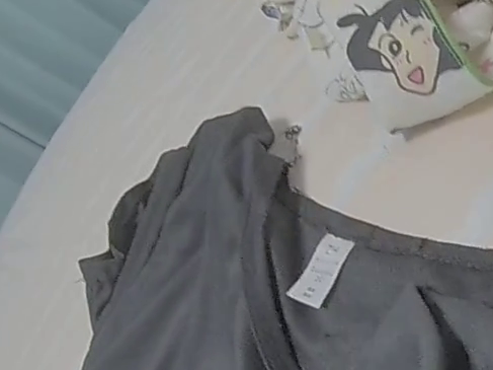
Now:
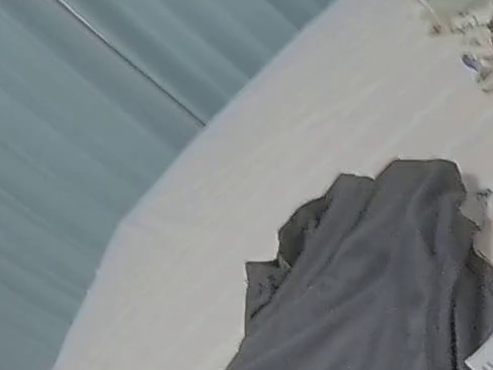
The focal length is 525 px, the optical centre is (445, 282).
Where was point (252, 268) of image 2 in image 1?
[87, 265]
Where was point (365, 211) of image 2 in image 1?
[184, 178]
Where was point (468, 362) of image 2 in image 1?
[290, 293]
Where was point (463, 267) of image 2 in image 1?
[272, 201]
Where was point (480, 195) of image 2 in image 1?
[289, 133]
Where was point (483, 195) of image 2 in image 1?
[292, 133]
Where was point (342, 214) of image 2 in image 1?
[165, 188]
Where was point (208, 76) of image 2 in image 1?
[40, 99]
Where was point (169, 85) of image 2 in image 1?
[5, 117]
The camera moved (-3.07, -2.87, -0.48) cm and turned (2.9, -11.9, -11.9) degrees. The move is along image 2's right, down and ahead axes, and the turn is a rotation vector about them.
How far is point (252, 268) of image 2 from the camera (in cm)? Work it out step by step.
Same point in image 1: (87, 265)
Lens distortion: too large to triangulate
Estimated depth ≈ 38.5 cm
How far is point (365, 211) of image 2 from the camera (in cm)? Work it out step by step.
Same point in image 1: (184, 178)
Lens distortion: too large to triangulate
Estimated depth ≈ 34.9 cm
